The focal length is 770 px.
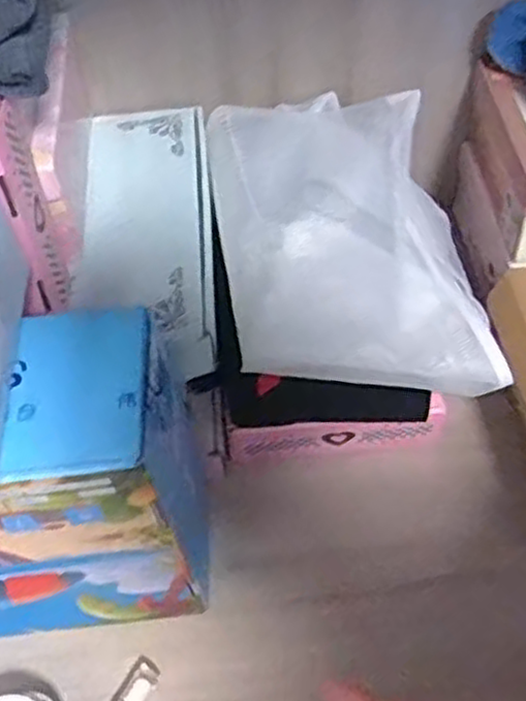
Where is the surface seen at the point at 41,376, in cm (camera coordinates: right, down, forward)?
(-12.2, 1.4, 43.2)

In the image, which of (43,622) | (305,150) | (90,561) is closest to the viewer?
(90,561)

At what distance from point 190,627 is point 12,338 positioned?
303mm

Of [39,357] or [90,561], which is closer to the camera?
[39,357]

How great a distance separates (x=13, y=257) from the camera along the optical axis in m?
0.447

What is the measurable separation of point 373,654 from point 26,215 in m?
0.409

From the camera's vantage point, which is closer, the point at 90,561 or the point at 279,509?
the point at 90,561

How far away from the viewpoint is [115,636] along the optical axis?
635mm

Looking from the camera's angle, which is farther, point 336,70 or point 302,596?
point 336,70

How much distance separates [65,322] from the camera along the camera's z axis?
17.77 inches

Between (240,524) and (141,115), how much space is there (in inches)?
14.83

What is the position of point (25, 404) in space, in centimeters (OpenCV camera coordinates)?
(-12.9, 2.8, 42.5)

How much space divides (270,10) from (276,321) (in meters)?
0.276

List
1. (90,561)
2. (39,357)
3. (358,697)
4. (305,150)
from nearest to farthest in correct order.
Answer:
1. (358,697)
2. (39,357)
3. (90,561)
4. (305,150)

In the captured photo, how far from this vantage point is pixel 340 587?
0.633 metres

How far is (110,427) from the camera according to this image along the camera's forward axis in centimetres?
41.6

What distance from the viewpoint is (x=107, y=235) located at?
63.0 centimetres

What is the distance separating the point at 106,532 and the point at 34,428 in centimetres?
9.1

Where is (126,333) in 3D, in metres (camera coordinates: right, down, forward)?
(-0.078, -0.010, 0.442)

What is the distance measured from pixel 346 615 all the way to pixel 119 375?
306 mm

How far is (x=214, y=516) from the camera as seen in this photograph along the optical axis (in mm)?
653

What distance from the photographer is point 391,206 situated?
645mm

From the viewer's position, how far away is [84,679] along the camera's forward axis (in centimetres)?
62.8
